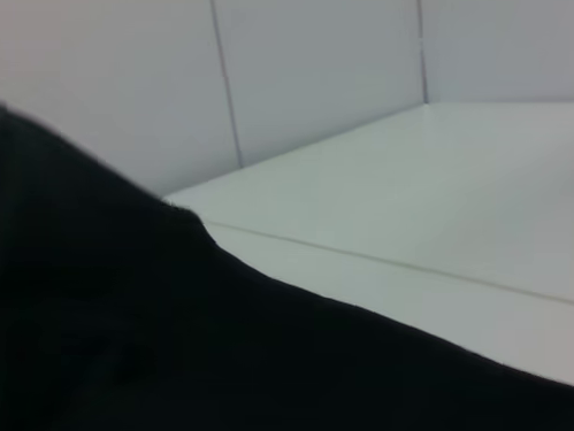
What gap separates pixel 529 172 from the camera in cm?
73.1

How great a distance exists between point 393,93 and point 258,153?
0.938 ft

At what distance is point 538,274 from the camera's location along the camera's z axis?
0.492 metres

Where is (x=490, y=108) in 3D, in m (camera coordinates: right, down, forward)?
(0.320, -0.168, 1.095)

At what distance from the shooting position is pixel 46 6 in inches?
31.52

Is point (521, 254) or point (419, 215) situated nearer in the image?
point (521, 254)

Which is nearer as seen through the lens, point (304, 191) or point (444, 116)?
point (304, 191)

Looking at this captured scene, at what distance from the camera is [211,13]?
929mm

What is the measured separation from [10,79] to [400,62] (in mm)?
627

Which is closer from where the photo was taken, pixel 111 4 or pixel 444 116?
pixel 111 4

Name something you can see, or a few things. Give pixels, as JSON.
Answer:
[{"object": "shirt", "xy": [201, 367]}]

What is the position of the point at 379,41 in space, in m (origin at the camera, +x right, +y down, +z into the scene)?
(0.148, -0.279, 1.118)

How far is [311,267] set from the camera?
1.894 feet

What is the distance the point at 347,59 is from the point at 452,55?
18.3 cm

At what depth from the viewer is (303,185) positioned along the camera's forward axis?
0.838 m

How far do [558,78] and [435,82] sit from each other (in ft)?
0.706

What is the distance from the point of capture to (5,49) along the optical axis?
0.783 m

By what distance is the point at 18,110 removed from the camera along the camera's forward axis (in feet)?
2.639
